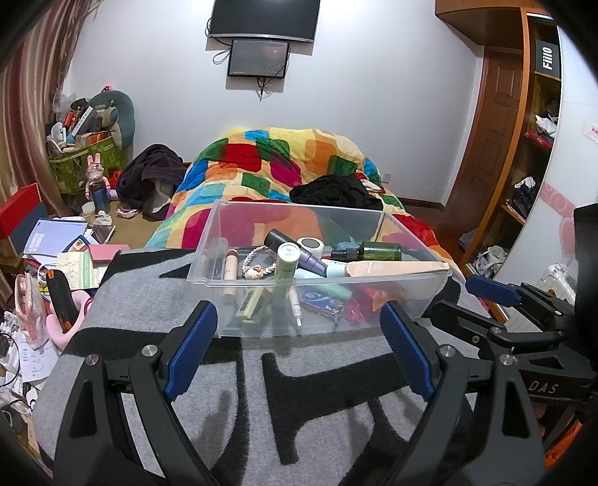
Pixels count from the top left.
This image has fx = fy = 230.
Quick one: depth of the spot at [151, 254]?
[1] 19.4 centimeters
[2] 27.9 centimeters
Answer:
[2] 27.9 centimeters
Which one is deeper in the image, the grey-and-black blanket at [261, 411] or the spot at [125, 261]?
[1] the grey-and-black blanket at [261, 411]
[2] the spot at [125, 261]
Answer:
[2] the spot at [125, 261]
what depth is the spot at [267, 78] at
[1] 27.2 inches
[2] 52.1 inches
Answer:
[2] 52.1 inches
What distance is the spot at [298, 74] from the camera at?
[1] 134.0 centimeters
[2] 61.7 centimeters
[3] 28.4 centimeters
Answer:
[1] 134.0 centimeters
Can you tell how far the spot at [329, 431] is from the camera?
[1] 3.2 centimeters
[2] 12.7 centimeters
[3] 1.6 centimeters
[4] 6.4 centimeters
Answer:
[2] 12.7 centimeters
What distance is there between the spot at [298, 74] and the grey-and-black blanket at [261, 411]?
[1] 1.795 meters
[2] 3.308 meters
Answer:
[1] 1.795 meters
